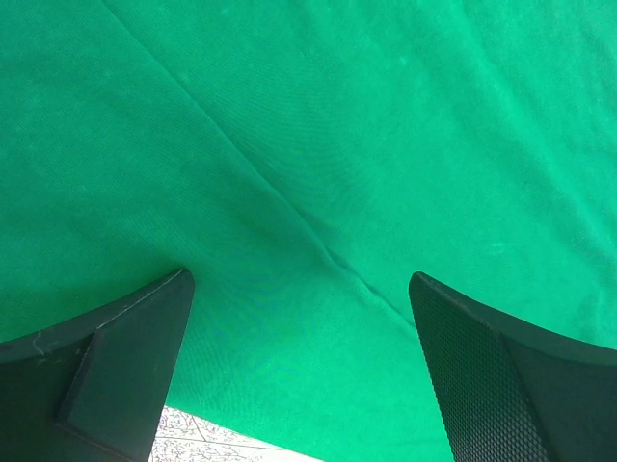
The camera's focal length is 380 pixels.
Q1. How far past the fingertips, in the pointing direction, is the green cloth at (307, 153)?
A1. Approximately 1.7 inches.

